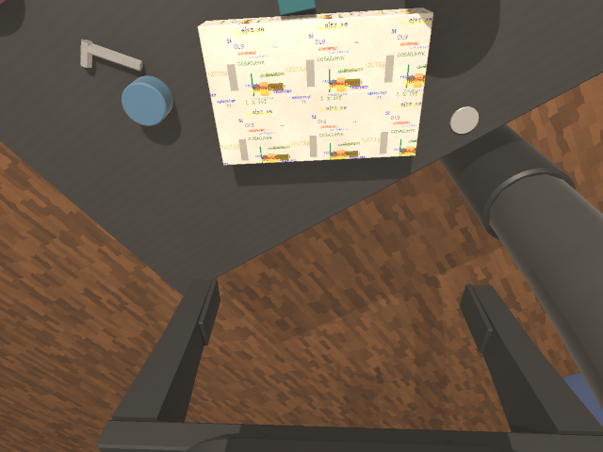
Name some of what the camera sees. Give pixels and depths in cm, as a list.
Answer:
- hex key [105, 55]: 31.5 cm
- cylinder [147, 101]: 32.2 cm
- box [317, 85]: 30.6 cm
- coin [464, 120]: 35.3 cm

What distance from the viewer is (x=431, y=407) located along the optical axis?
2.28 m

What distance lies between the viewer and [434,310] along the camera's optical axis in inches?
70.71

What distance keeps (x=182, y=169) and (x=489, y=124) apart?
298 millimetres

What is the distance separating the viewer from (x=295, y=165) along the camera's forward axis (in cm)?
38.2

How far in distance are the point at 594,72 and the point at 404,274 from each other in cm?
139.1

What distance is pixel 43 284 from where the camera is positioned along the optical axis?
66.96 inches

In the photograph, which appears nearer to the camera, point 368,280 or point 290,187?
point 290,187

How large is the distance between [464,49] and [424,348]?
1880 mm

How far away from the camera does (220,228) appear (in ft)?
1.40

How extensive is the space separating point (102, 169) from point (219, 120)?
149 millimetres

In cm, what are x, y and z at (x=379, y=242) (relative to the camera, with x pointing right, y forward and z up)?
(31.6, 156.5, -6.7)

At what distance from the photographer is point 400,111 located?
1.043ft

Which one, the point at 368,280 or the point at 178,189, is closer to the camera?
the point at 178,189

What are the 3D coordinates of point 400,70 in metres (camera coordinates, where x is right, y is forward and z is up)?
(0.077, 0.299, 0.121)

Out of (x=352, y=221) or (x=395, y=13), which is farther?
(x=352, y=221)

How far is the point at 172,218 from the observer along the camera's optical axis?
419mm

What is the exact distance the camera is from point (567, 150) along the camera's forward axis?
4.368ft
